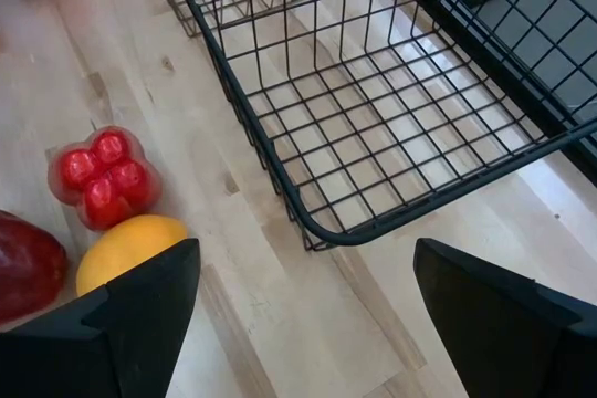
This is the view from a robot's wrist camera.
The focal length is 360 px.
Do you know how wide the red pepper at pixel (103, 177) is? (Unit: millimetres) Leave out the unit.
63
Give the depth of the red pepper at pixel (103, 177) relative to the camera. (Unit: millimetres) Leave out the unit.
219
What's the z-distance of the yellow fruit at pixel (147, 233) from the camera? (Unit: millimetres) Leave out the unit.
224
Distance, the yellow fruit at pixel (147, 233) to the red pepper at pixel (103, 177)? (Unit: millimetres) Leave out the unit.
43
